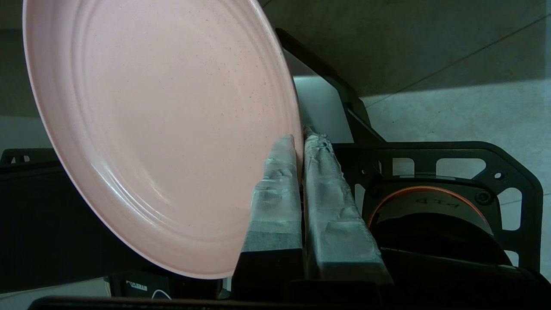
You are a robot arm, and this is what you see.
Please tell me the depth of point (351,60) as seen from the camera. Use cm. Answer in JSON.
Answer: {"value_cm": 66.0}
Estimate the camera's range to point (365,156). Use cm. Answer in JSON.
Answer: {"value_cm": 25.6}
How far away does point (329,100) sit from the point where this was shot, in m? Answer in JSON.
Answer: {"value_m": 0.481}
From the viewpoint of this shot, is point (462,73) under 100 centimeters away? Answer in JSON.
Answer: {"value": true}
